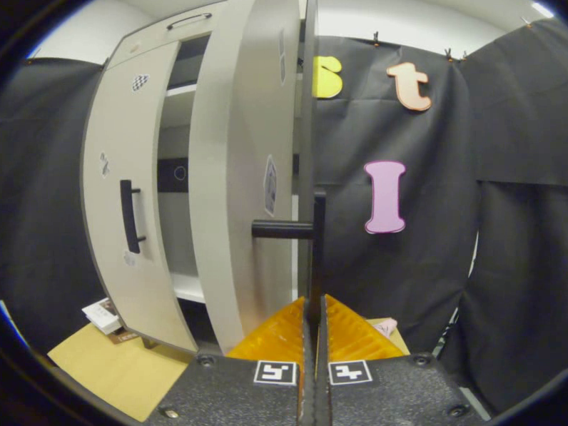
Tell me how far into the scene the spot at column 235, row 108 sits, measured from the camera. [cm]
8.3
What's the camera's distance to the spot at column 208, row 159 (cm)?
8.1
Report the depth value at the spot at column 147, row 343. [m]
0.535
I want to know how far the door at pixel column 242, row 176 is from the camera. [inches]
4.0
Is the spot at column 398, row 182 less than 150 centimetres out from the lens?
yes
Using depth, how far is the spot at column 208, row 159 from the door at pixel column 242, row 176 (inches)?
0.9
